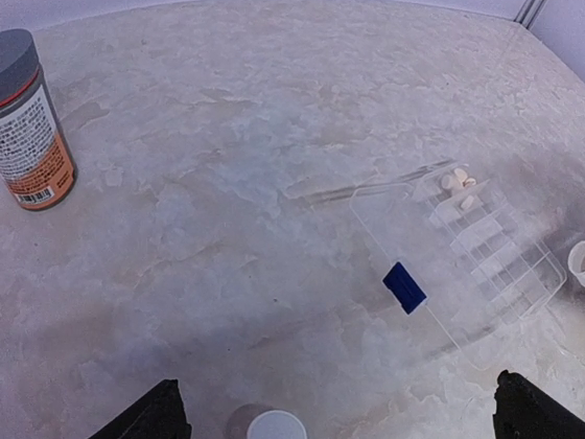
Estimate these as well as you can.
Question: After rotating this photo by 180 degrees, is the white cap @ (275, 435) to the right or left of the grey-capped orange-labelled bottle @ (38, 170)?
Answer: left

Question: Reading this image like a line of Arabic text, which would you reach first, the grey-capped orange-labelled bottle @ (38, 170) or the white cap @ (275, 435)?
Answer: the white cap

